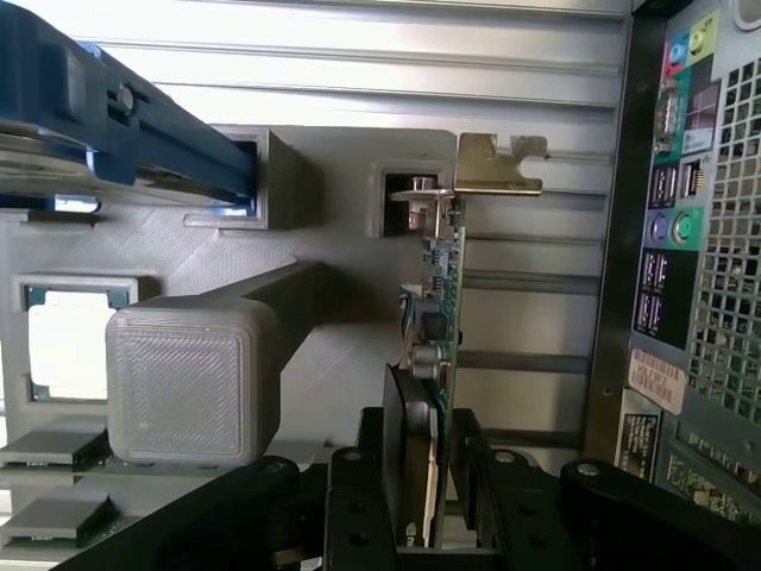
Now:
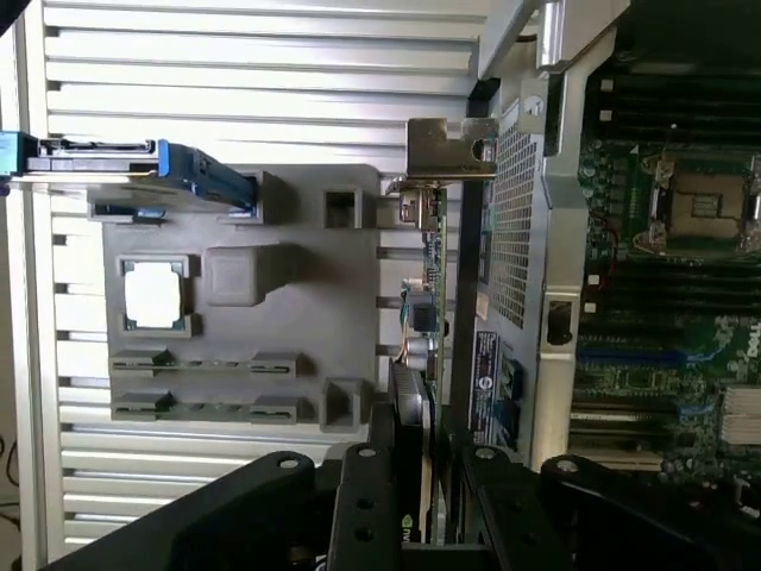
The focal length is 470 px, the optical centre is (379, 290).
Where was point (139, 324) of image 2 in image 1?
[54, 392]
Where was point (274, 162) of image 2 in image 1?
[293, 123]
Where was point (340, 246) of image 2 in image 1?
[398, 267]
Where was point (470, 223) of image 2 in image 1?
[626, 232]
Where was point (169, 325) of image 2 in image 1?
[102, 396]
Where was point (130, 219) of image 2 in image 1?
[27, 215]
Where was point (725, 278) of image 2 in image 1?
out of view
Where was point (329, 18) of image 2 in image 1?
out of view
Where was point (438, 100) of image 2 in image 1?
[575, 24]
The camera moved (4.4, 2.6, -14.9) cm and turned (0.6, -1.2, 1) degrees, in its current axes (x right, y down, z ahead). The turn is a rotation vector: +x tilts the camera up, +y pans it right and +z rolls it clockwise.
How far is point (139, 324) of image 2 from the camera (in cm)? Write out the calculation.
In image 1: (54, 392)
Lens distortion: small
Without the rotation = (54, 392) rotated by (-0.6, 1.2, -1) degrees = (69, 401)
Parallax in y = 401 - 324 = 77 px
Pixels from centre = 401 - 290 = 111 px
Depth = (focal length · move down - pixels from centre · move ahead) / parallax = (470 · 2.6 - 111 · (-14.9)) / 77 = (1222 - (-1653.9)) / 77 = 2875.9 / 77 = 37.3 cm
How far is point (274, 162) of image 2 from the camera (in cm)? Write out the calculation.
In image 1: (293, 123)
Lens distortion: small
Without the rotation = (293, 123) rotated by (-0.6, 1.2, -1) degrees = (301, 131)
Parallax in y = 131 - 162 = -31 px
Pixels from centre = 131 - 290 = -159 px
Depth = (focal length · move down - pixels from centre · move ahead) / parallax = (470 · 2.6 - (-159) · (-14.9)) / (-31) = (1222 - 2369.1) / (-31) = -1147.1 / (-31) = 37.0 cm
